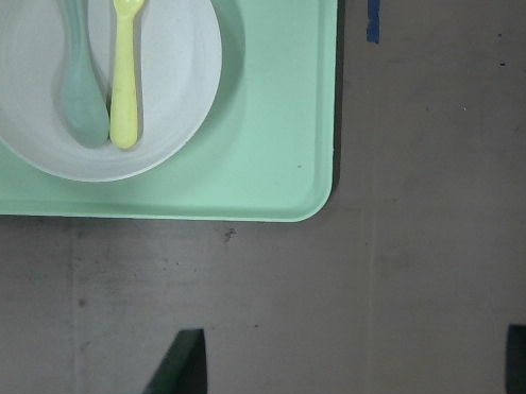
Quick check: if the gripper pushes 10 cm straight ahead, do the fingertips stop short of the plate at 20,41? yes
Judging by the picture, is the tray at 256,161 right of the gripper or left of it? left
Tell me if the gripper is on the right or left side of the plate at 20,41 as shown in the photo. right
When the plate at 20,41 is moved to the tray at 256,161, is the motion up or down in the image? down
